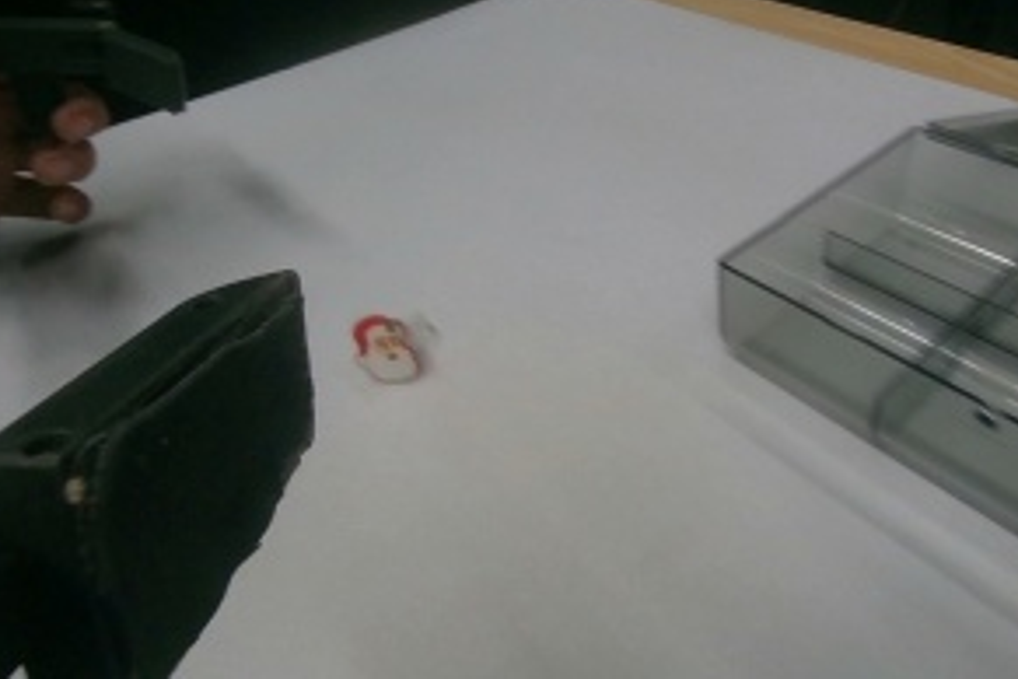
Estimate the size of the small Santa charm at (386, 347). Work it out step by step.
True size ≈ 2.4 cm
Endpoints: (386, 316), (386, 379)
Apparent size = 379 - 316 = 63 px
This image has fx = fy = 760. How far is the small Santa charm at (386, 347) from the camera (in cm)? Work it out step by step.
Distance = focal length * true size / apparent size = 760 * 2.4 / 63 = 29.0 cm
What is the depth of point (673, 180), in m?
0.38
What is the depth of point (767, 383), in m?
0.27
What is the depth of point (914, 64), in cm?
49.4
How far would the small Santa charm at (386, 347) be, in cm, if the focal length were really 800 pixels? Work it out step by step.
Distance = focal length * true size / apparent size = 800 * 2.4 / 63 = 30.5 cm
